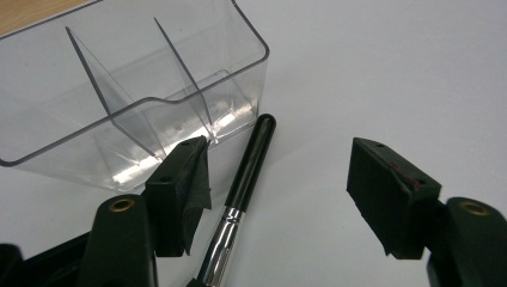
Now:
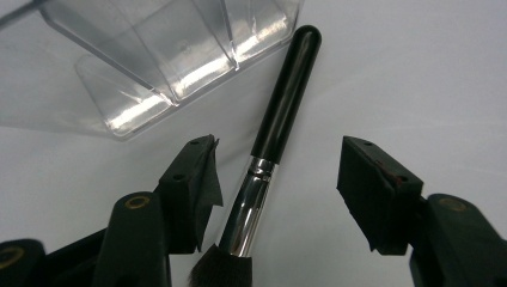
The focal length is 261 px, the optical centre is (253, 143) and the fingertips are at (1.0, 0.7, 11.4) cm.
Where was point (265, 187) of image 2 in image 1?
[235, 229]
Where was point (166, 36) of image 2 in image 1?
[165, 117]
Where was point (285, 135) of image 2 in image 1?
[249, 191]
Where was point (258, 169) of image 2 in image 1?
[230, 216]
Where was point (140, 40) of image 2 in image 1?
[145, 118]
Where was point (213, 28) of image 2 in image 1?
[197, 109]
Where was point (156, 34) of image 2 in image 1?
[157, 116]
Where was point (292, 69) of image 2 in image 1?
[255, 143]
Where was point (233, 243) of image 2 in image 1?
[208, 277]
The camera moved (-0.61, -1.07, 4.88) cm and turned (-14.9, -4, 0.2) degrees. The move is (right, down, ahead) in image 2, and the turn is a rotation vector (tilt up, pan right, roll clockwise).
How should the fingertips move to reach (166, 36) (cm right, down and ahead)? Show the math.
In image 1: (165, 117)
Lens distortion: small
Without the rotation = (165, 117) rotated by (14.9, 4, -0.2) degrees = (180, 47)
Shift in x = 180 - 166 = 14 px
Pixels from centre = 180 - 253 = -73 px
Depth = (focal length * move right - pixels from centre * move ahead) / shift = (261 * (-0.61) - (-73) * 4.88) / 14 = (-159.21 - (-356.24)) / 14 = 197.03 / 14 = 14.1 cm
Right of the camera ≈ -4.8 cm
Down from the camera ≈ -5.9 cm
Offset = (right, down, depth) - fingertips = (-4.8, -5.9, 14.1) - (1.0, 0.7, 11.4) = (-5.8, -6.6, 2.7) cm
Would closing now pinch that exact spot? no
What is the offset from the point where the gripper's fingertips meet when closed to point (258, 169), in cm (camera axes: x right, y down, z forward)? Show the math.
In image 1: (230, 216)
Lens distortion: small
Without the rotation = (230, 216) rotated by (14.9, 4, -0.2) degrees = (249, 146)
Shift in y = 146 - 169 = -23 px
Pixels from centre = 146 - 143 = 3 px
Depth = (focal length * move down - pixels from centre * move ahead) / shift = (261 * (-1.07) - 3 * 4.88) / (-23) = (-279.27 - 14.64) / (-23) = -293.91 / (-23) = 12.8 cm
Right of the camera = (x - centre x) * depth / focal length = (258 - 253) * 12.8 / 261 = 0.2 cm
Down from the camera = (y - centre y) * depth / focal length = (169 - 143) * 12.8 / 261 = 1.3 cm
Offset = (right, down, depth) - fingertips = (0.2, 1.3, 12.8) - (1.0, 0.7, 11.4) = (-0.8, 0.6, 1.4) cm
Would closing now pinch that exact spot? maybe
